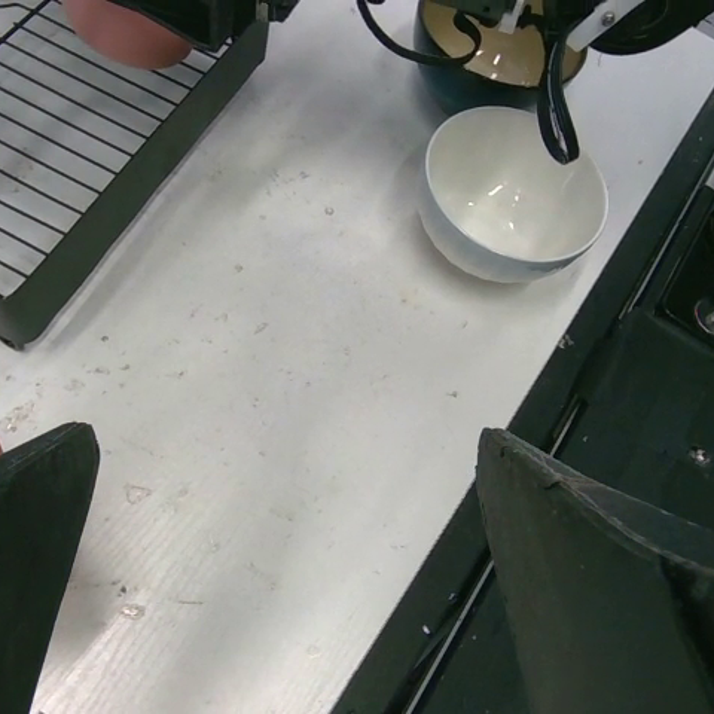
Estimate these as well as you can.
If the robot picked up the white bowl at pixel (x=513, y=208) and carried it over to the dark bowl at pixel (x=497, y=81), would it move up or down in the image?
(1) up
(2) down
(1) up
If I nudge the gripper to the left, will it move away from the dark bowl at pixel (x=497, y=81)?
(1) No
(2) Yes
(2) Yes
Advancing 530 millimetres: do the gripper fingertips stop short of the white bowl at pixel (x=513, y=208)?
(1) No
(2) Yes
(1) No
Which way along the left-right axis of the frame is the white bowl at pixel (x=513, y=208) from the hand?
(1) left
(2) right
(2) right
Hey, if I nudge the gripper 140 millimetres forward, are the fingertips going to end up past the dark bowl at pixel (x=497, y=81)?
(1) No
(2) Yes
(1) No
